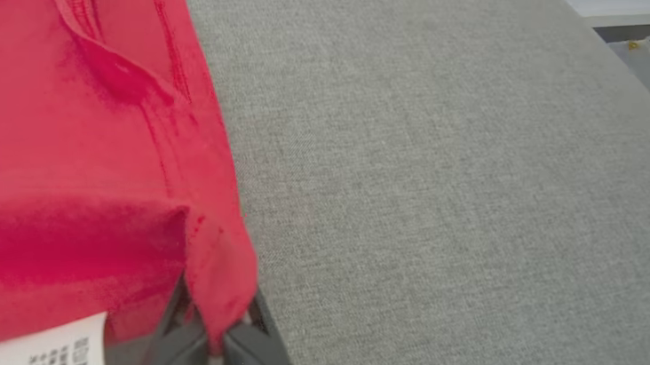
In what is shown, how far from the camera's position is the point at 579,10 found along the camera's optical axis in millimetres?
900

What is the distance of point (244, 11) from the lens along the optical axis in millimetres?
238

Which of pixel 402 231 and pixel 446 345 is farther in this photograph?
pixel 402 231

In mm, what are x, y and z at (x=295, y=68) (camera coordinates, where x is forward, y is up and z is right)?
(219, 53, -15)

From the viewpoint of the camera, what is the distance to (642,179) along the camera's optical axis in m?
0.232

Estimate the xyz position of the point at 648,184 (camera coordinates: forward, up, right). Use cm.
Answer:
(23.1, -0.3, 14.7)

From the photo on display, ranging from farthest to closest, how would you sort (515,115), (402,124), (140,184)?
1. (515,115)
2. (402,124)
3. (140,184)

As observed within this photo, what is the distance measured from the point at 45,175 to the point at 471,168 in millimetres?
172

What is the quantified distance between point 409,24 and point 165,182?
17.3 cm

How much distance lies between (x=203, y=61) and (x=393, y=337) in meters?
0.136

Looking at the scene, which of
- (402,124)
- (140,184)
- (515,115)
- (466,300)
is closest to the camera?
(140,184)

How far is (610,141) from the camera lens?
24.3 cm

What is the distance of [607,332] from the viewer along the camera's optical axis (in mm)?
177

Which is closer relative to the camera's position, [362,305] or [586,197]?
[362,305]

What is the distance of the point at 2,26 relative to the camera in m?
0.183

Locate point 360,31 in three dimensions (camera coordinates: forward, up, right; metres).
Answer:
(0.247, 0.077, 0.016)

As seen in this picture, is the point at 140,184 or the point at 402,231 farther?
the point at 402,231

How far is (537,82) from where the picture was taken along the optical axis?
0.258 m

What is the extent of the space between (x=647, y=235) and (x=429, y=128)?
4.03 inches

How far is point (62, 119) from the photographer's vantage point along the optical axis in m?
0.159

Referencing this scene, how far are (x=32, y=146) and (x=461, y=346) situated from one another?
0.570ft

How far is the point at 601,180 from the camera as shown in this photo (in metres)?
0.224

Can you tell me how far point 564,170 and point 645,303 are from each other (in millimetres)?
64
